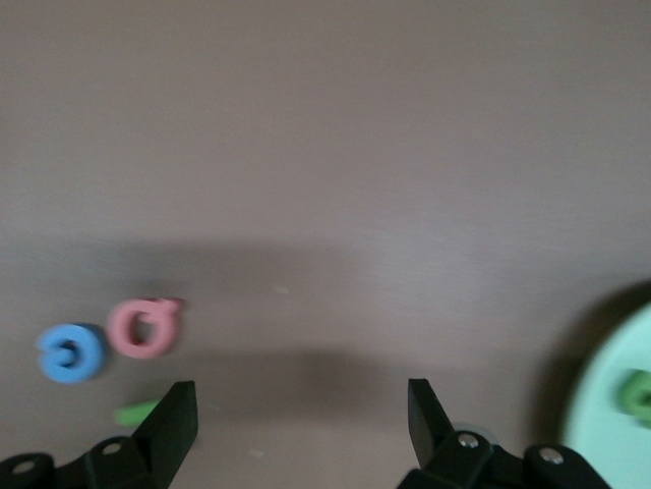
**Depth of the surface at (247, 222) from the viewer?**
roughly 224 mm

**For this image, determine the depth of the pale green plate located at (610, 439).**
roughly 209 mm

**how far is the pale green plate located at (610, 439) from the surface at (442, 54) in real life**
roughly 233 mm

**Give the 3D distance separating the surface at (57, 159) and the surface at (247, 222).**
roughly 117 mm

